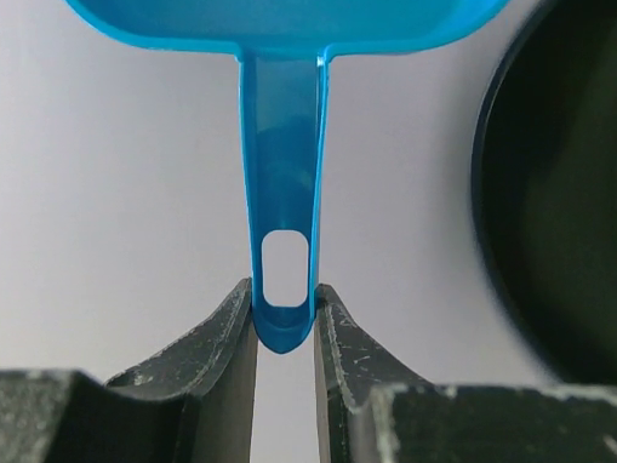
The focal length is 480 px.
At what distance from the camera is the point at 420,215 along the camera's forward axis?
30.3 centimetres

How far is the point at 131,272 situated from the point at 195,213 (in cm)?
5.6

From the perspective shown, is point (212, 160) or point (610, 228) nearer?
point (212, 160)

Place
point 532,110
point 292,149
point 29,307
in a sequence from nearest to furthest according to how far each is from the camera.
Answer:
point 292,149
point 532,110
point 29,307

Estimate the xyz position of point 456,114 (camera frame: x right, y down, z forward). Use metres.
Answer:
(0.094, -0.075, 0.302)

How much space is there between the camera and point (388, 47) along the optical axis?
110mm

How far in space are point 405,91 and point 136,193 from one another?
17.2 cm

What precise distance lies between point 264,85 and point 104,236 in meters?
0.22

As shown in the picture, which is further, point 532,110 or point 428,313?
point 428,313

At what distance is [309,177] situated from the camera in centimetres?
11.6

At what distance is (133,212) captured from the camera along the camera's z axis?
0.29 meters

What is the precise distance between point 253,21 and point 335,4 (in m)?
0.02

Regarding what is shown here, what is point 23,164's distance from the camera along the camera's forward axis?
0.28m

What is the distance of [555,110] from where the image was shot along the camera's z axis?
272 millimetres

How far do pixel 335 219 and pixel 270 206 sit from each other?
17.2cm

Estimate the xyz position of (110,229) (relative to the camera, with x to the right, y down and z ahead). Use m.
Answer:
(-0.121, -0.001, 0.290)

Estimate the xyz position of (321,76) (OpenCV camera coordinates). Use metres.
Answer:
(0.003, -0.036, 0.111)

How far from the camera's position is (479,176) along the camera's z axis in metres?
0.26

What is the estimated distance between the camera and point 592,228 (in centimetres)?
30.0

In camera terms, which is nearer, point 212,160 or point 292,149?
point 292,149

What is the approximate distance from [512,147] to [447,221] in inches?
2.51

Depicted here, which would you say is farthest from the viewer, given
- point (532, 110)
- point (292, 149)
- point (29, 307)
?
point (29, 307)

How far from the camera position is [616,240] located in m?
0.30
